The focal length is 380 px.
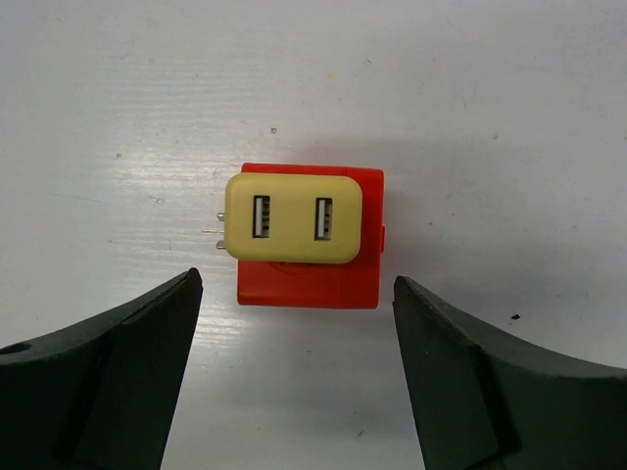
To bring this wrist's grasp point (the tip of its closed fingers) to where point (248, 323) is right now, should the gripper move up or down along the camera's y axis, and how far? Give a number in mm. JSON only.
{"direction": "down", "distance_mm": 31}

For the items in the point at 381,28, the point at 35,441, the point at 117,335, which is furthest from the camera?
the point at 381,28

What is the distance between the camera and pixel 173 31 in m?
0.209

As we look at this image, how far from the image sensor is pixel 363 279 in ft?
0.510

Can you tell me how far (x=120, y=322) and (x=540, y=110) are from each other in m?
0.229

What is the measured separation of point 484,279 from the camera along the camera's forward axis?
0.215 meters

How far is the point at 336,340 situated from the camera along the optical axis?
8.52 inches

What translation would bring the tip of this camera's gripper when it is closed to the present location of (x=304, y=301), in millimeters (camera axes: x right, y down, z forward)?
(3, 8, 7)

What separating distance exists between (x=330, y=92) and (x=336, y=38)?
0.030 meters

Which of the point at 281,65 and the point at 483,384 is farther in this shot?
the point at 281,65

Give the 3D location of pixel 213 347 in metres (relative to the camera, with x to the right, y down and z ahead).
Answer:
(-0.056, 0.062, 0.217)

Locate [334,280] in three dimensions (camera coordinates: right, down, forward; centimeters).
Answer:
(0.9, 1.7, 15.5)

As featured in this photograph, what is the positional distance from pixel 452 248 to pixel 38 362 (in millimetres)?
196

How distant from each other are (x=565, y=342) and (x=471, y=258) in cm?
7.3

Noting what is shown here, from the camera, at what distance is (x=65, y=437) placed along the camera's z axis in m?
0.070

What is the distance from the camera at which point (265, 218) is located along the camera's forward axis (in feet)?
0.366

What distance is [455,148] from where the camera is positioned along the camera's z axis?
8.35 inches

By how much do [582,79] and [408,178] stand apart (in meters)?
0.111

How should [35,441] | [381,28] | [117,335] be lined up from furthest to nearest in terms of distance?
[381,28], [117,335], [35,441]

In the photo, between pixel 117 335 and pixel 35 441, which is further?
pixel 117 335

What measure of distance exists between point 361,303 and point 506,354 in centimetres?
8.3

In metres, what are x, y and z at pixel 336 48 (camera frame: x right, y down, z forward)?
(0.013, -0.104, 0.210)

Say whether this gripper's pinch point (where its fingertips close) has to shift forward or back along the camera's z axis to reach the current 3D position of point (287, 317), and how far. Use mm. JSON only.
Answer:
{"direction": "forward", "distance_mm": 67}

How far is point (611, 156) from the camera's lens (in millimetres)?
212

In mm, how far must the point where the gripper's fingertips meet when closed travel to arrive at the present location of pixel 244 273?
22

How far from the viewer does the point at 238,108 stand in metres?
0.211

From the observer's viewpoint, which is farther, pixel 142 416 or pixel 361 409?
pixel 361 409
